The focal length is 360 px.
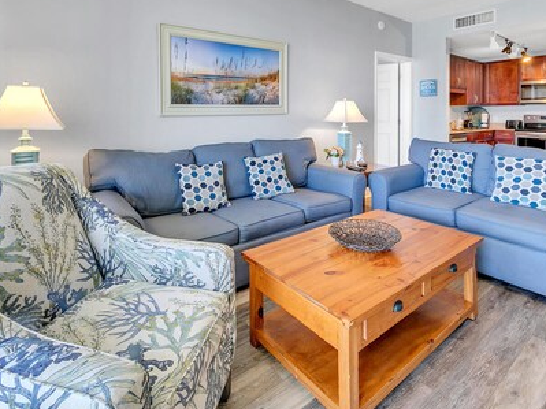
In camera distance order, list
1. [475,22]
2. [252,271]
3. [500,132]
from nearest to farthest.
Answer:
[252,271], [475,22], [500,132]

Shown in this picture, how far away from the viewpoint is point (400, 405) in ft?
4.98

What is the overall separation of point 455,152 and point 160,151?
2.54 m

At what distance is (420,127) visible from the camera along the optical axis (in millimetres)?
5170

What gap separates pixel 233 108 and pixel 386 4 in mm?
2527

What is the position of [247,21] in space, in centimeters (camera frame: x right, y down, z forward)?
(-24, -173, 333)

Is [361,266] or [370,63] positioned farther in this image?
[370,63]

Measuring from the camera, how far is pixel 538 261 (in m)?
2.20

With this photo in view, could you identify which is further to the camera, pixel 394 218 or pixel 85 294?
pixel 394 218

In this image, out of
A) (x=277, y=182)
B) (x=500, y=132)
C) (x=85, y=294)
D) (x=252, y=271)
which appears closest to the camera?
(x=85, y=294)

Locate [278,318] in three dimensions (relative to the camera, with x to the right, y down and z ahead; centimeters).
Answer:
(3, 60, 197)

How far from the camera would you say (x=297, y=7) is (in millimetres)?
3700

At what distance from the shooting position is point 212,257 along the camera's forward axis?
1441 millimetres

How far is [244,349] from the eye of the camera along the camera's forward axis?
1905 millimetres

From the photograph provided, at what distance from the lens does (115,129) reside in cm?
276

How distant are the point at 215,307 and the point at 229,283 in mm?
136

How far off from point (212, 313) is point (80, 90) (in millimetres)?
2098

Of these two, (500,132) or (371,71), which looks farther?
(500,132)

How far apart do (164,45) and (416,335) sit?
8.86 ft

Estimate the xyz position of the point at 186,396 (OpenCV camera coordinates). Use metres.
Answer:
(-0.23, 0.52, 1.02)

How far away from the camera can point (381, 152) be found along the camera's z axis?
5520 millimetres

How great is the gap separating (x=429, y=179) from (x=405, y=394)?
222 centimetres

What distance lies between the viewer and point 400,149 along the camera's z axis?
541 cm
